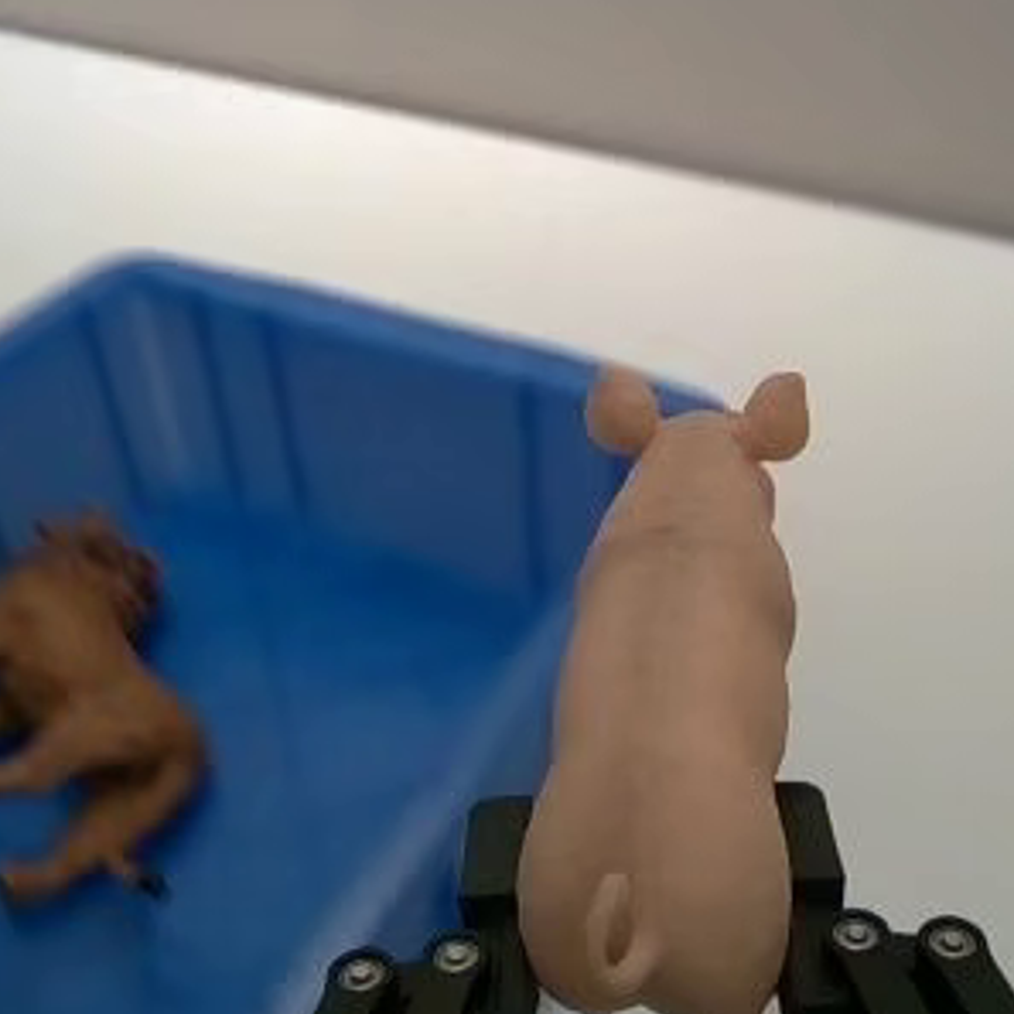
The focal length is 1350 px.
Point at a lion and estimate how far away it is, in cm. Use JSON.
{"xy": [69, 698], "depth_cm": 28.8}
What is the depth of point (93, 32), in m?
0.67
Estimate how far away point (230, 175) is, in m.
0.55
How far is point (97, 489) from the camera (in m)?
0.36
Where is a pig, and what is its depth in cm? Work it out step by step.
Position in the image: (664, 684)
Endpoints: (556, 730), (785, 739)
Apparent size = √((785 - 556)² + (739 - 730)²) = 229 px
Physical size ≈ 2.7 cm
Depth = focal length · physical size / apparent size = 1350 · 2.7 / 229 = 15.9 cm
